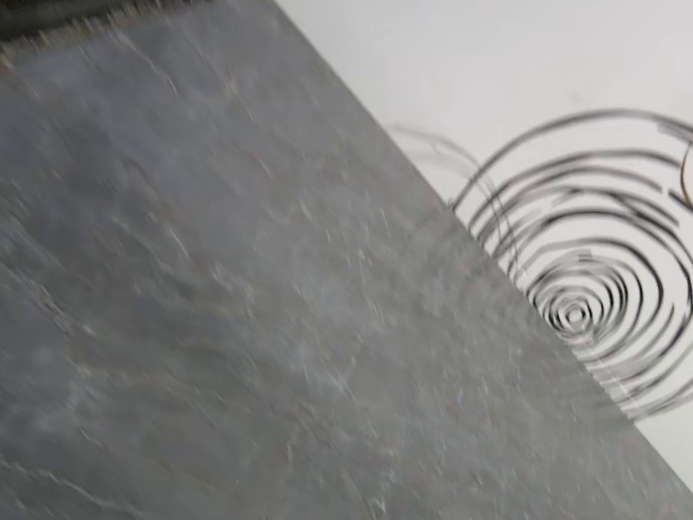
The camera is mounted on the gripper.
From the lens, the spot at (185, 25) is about 13.6 inches away.
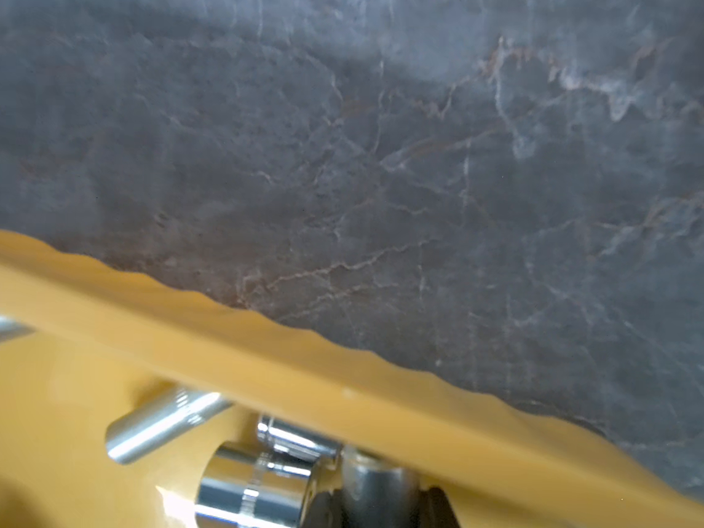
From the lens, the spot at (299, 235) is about 4.5 inches away.
